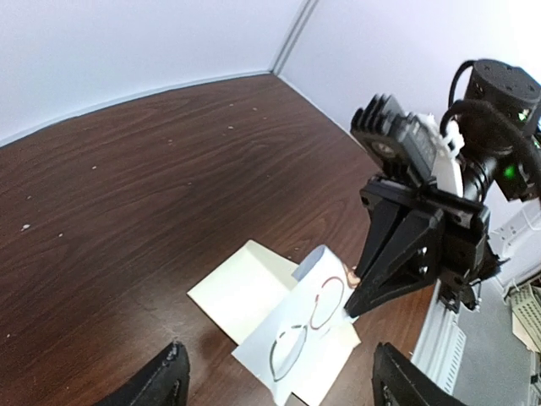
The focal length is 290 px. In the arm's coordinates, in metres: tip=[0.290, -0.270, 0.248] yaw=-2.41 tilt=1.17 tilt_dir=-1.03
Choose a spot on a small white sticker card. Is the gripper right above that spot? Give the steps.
Small white sticker card: pixel (279, 353)
Spot straight below the gripper: (253, 369)
Error right in the picture: about 0.013 m
Error up in the picture: about 0.010 m
Picture right, in the arm's axes = (cos(yaw), sin(yaw)) = (cos(-2.41), sin(-2.41)) = (-0.744, -0.668)
Picture up, in the arm's axes = (-sin(yaw), cos(yaw)) = (0.668, -0.744)
Move = error right * picture right + error up * picture up = 0.013 * (-0.744, -0.668) + 0.010 * (0.668, -0.744) = (-0.003, -0.016) m
New position = tip + move = (0.290, -0.270) + (-0.003, -0.016) = (0.287, -0.286) m
Distance to move = sqrt((-0.003)^2 + (-0.016)^2) = 0.016 m
Lined up (within 0.02 m)? 0.016 < 0.02, so yes
